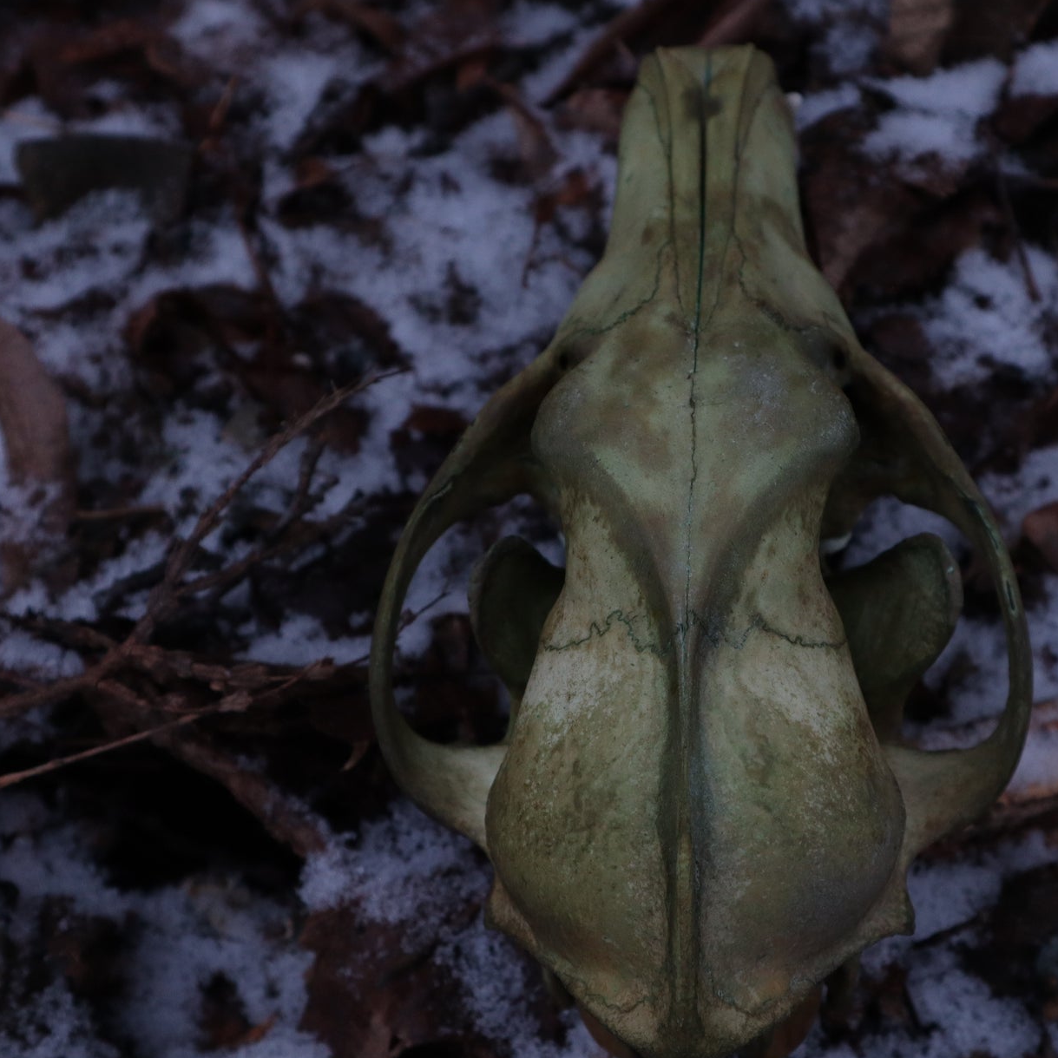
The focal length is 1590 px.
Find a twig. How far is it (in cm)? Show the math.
Location: (228, 498)
Endpoints: (121, 644), (406, 366)
Span in pixels = √((406 − 121)² + (644 − 366)²) = 398 px
True span ≈ 7.2 cm
Depth = focal length × true span / span in pixels = 1590 × 7.2 / 398 = 28.8 cm
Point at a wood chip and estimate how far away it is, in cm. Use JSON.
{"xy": [23, 427], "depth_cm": 34.7}
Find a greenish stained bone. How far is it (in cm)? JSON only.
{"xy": [705, 603], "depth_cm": 23.6}
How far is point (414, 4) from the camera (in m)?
0.40
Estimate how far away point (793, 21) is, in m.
0.38
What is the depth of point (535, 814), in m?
0.24
